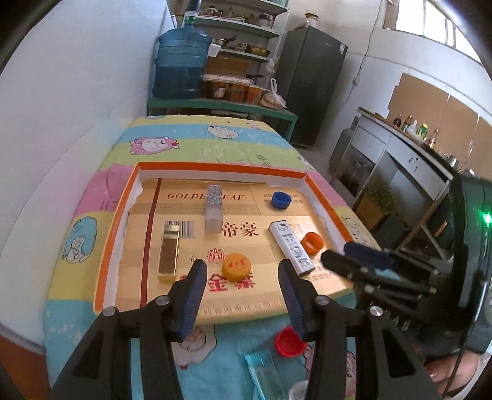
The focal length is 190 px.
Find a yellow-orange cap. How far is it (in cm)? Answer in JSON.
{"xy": [236, 266], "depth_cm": 18.6}
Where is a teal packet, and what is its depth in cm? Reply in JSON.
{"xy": [264, 375], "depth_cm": 11.4}
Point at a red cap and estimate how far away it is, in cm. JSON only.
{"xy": [289, 342], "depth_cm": 14.5}
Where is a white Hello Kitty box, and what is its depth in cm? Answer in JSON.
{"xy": [292, 244], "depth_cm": 22.5}
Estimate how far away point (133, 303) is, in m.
0.142
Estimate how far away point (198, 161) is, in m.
0.351
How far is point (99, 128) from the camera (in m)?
0.268
